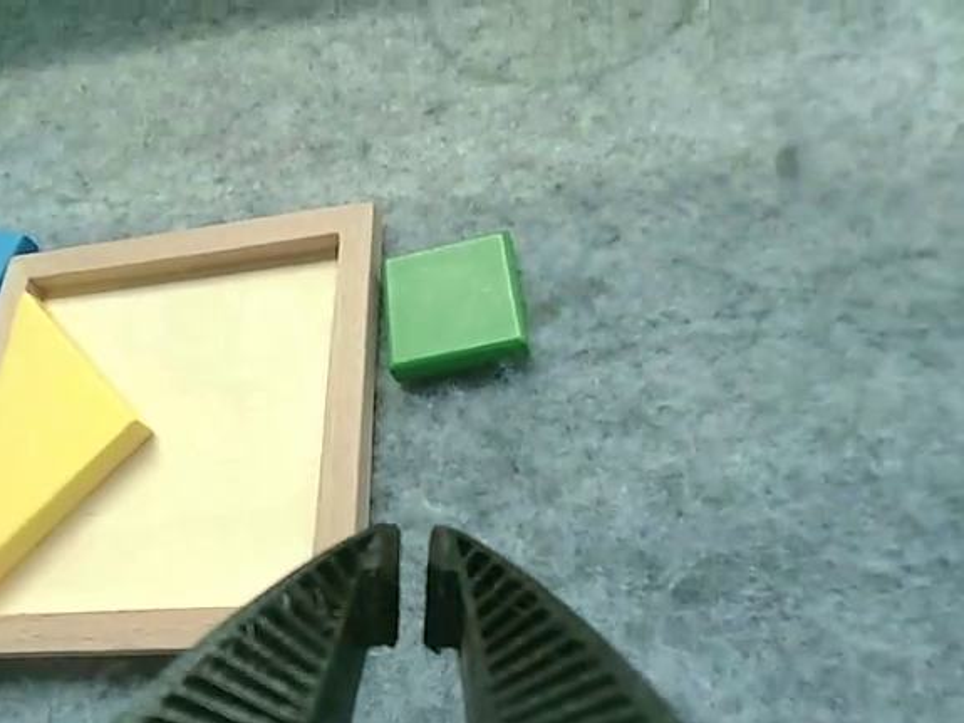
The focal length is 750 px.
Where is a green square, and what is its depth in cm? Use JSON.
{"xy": [455, 297], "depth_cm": 19.1}
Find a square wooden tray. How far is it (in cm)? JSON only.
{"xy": [250, 314], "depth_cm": 21.5}
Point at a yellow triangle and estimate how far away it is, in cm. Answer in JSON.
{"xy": [61, 428], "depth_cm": 20.2}
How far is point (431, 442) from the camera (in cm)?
18.7
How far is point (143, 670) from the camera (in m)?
0.180
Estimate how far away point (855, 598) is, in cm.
15.1
